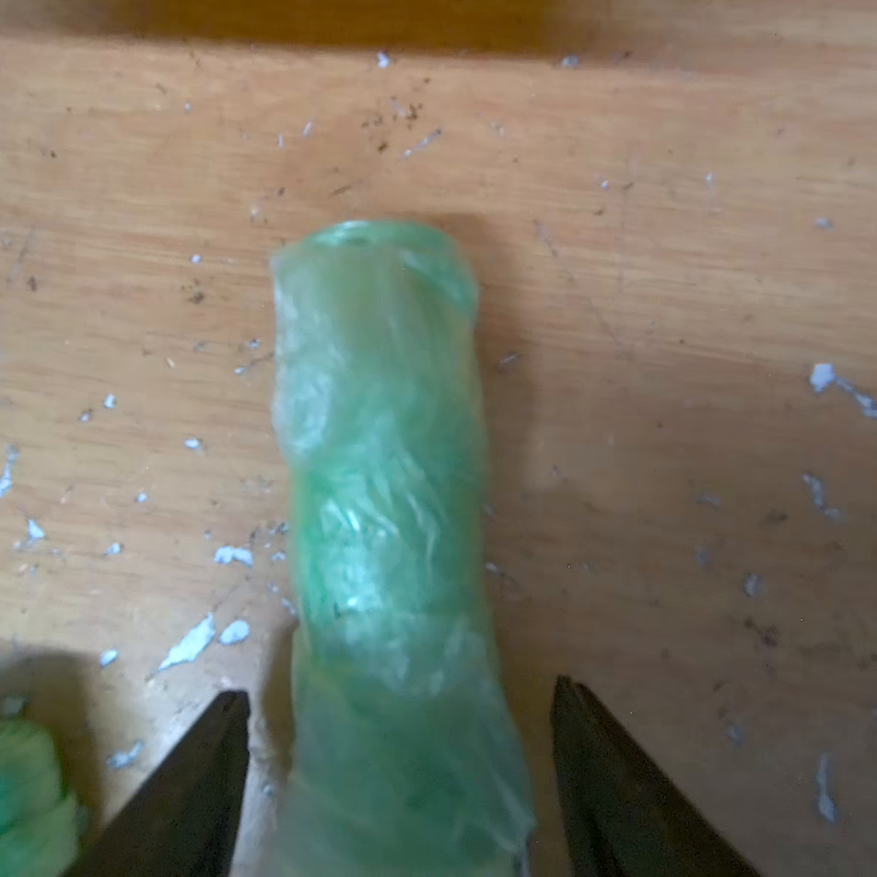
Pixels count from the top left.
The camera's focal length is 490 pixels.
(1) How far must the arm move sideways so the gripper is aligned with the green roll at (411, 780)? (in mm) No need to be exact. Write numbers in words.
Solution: Three millimetres to the right
